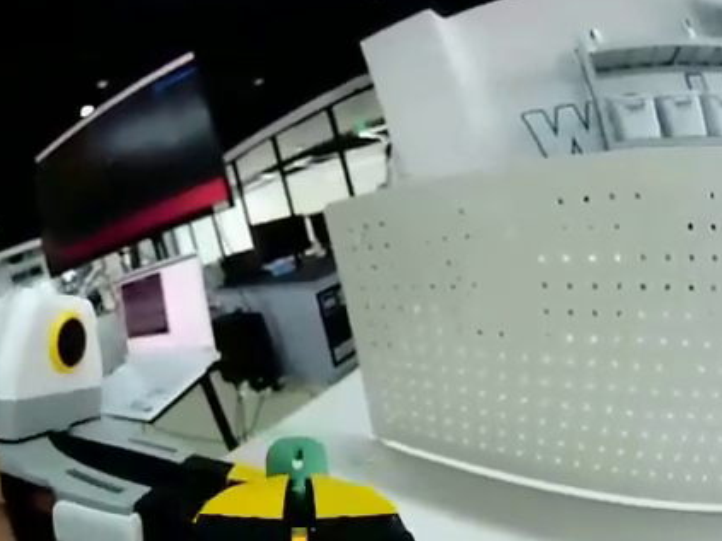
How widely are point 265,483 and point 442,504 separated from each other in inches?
15.18

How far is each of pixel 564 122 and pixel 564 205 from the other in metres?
2.538

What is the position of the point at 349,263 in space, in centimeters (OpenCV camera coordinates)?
(-1.5, -0.9, 47.6)

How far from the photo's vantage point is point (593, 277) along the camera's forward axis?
28.5 centimetres

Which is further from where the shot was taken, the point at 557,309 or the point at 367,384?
the point at 367,384

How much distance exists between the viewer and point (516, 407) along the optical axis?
14.36 inches

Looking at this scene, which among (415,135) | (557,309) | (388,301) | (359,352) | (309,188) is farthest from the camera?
(309,188)

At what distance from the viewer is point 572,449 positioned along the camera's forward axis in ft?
1.059

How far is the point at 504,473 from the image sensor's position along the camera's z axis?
0.389m

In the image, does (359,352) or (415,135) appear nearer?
(359,352)

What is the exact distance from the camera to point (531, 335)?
0.338 m

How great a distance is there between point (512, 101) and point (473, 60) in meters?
0.446

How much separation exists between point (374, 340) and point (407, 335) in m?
0.056

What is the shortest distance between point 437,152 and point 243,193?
3476mm

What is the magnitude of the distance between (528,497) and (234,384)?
8.999 feet

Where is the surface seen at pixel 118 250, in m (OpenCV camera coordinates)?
(-0.535, -0.059, 0.679)

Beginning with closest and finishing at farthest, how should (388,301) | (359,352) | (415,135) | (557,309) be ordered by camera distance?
(557,309) < (388,301) < (359,352) < (415,135)

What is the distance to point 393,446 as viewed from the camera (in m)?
0.511

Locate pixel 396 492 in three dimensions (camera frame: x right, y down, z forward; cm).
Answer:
(5.8, 28.7, 41.0)

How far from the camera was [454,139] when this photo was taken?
2.546 meters

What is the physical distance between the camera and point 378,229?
43.2 centimetres

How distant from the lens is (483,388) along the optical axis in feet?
1.275

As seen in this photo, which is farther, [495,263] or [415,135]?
[415,135]
